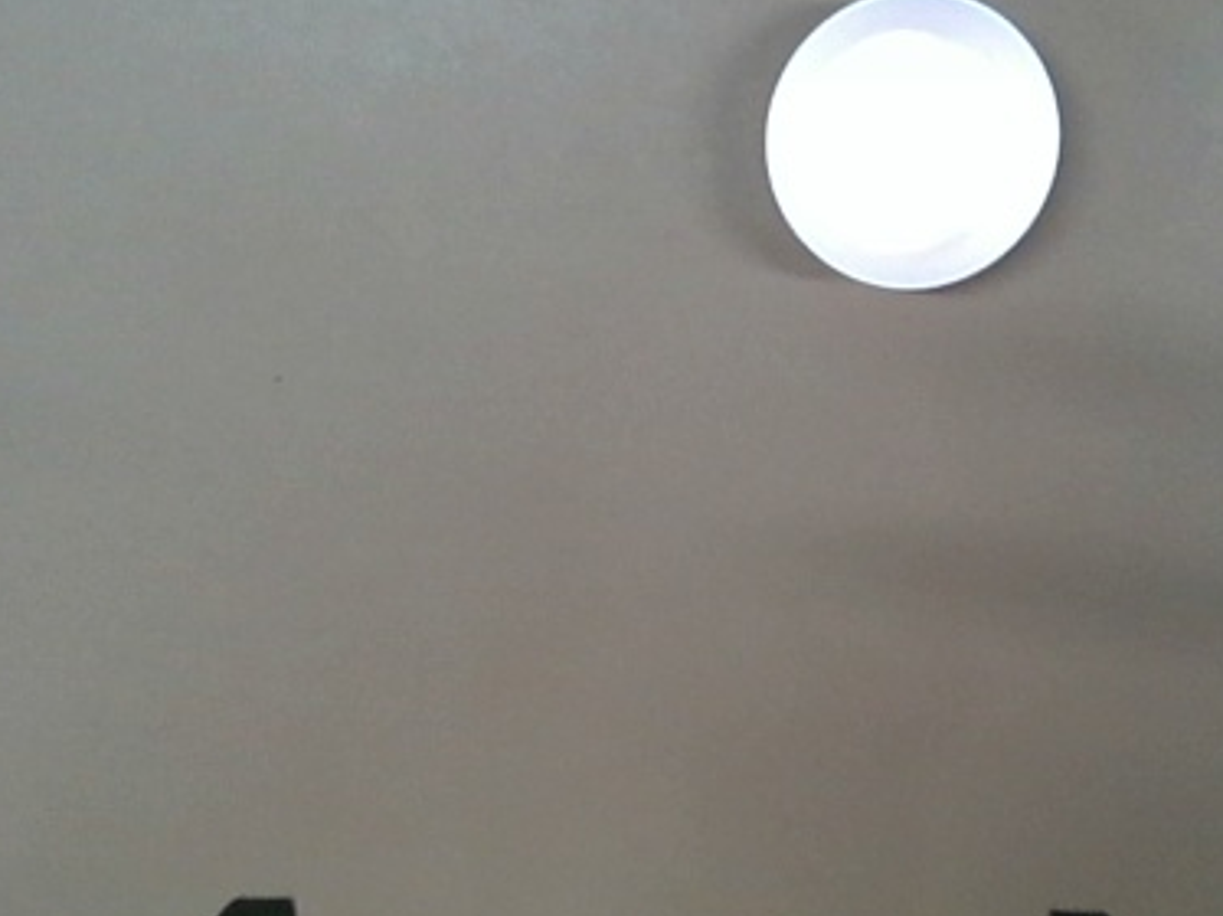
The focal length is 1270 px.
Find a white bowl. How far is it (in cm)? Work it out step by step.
Pixel: (913, 129)
Endpoints: (766, 139), (1057, 139)
Size in pixels = 1057 − 766 = 291 px
Real size ≈ 12.4 cm
Distance from the camera = focal length × real size ÷ size in pixels = 1270 × 12.4 ÷ 291 = 54.1 cm
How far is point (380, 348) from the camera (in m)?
0.594
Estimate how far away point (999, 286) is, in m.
0.579
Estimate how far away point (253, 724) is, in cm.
64.7
